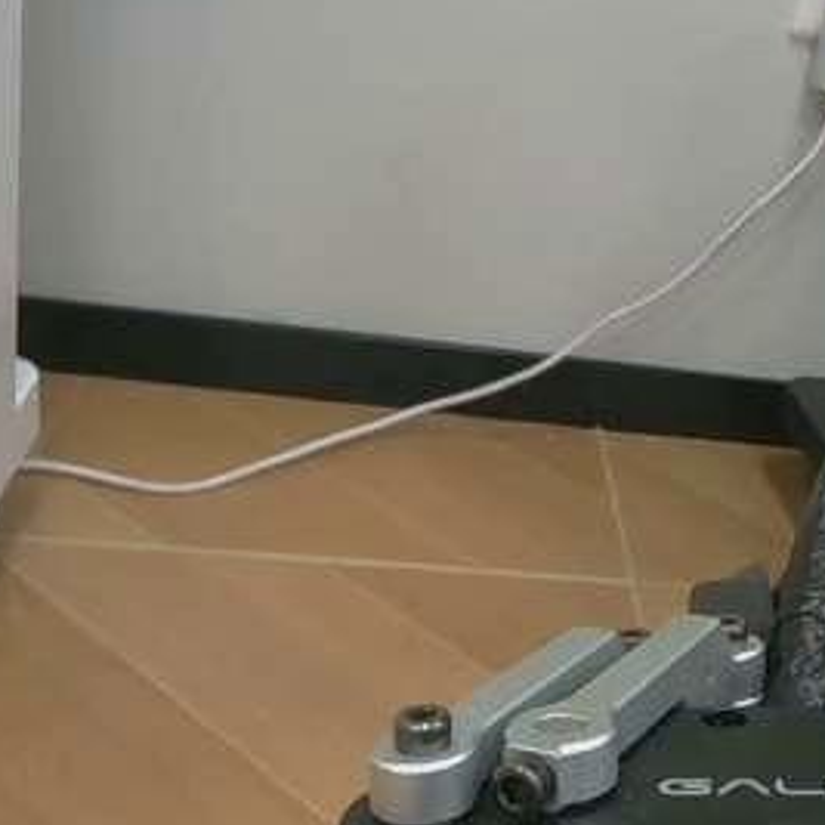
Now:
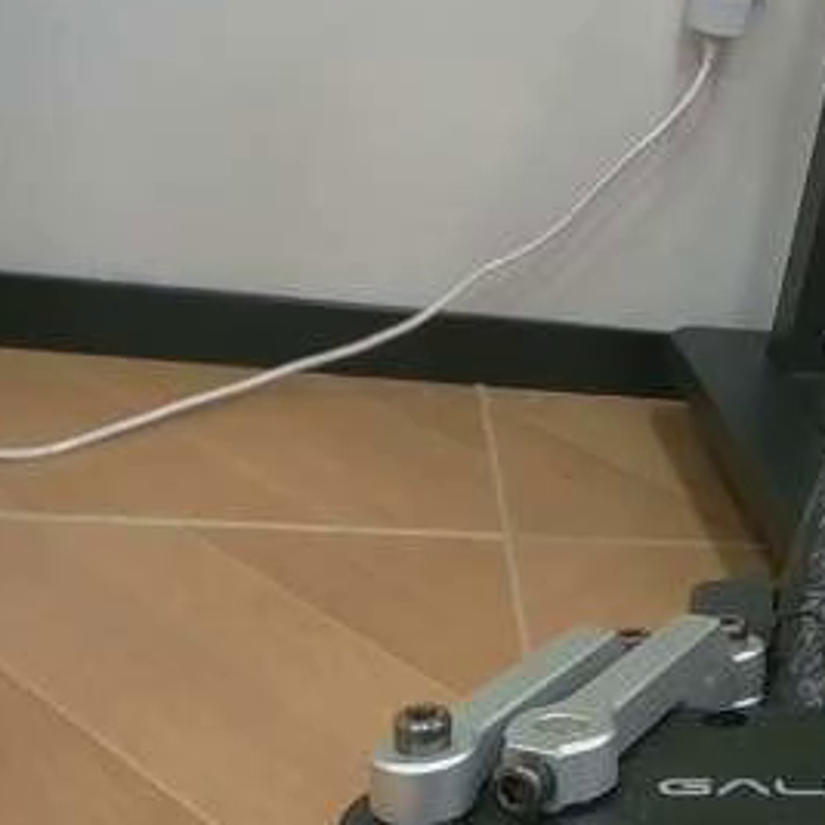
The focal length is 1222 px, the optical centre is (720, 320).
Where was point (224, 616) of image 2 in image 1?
[373, 653]
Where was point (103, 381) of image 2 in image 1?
[253, 418]
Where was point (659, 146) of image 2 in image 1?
[781, 201]
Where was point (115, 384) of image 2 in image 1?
[264, 421]
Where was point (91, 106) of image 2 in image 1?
[246, 157]
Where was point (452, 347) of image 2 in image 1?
[579, 392]
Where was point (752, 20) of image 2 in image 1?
out of view
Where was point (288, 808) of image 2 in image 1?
out of view
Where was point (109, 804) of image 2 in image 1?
out of view
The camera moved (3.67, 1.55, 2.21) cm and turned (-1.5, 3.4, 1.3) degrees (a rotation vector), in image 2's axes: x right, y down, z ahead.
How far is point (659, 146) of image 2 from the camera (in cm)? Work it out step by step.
In image 1: (781, 201)
Lens distortion: small
Without the rotation = (781, 201) rotated by (1.5, -3.4, -1.3) degrees = (705, 168)
Disparity in x = 705 - 659 = 46 px
Pixels from centre = 705 - 720 = -15 px
Depth = (focal length * move right - pixels from centre * move ahead) / disparity = (1222 * 3.67 - (-15) * 2.21) / 46 = (4484.74 - (-33.15)) / 46 = 4517.89 / 46 = 98.2 cm
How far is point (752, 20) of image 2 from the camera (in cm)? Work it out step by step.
In image 1: out of view, so can't triangulate
Depth by eye ~ 94.7 cm
